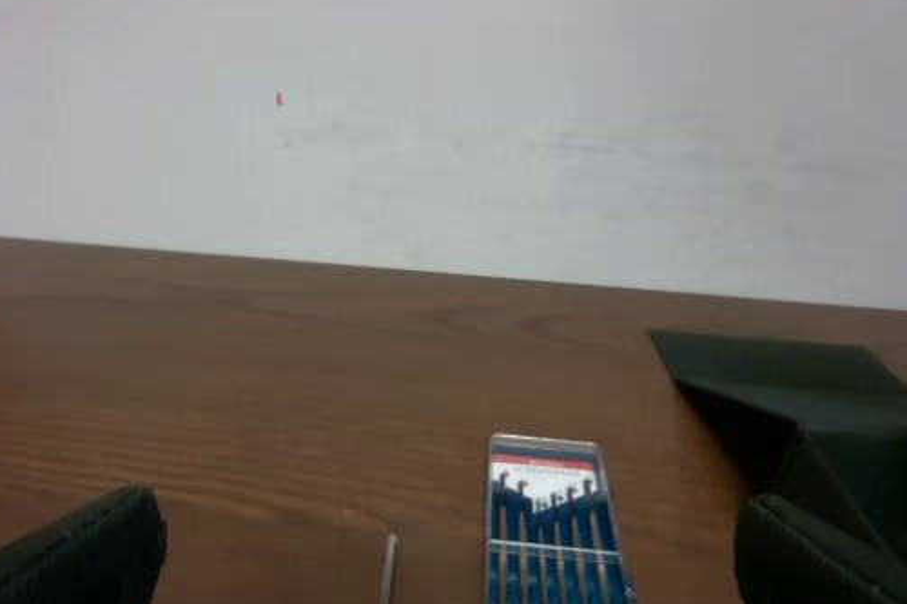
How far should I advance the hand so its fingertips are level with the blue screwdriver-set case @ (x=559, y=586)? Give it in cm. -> 12.4cm.
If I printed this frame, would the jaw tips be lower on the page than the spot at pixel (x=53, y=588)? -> No.
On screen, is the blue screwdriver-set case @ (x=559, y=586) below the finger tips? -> Yes.
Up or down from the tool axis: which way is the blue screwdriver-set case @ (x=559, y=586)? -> Down.
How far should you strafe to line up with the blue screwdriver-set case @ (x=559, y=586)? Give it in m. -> Right: 0.052m.
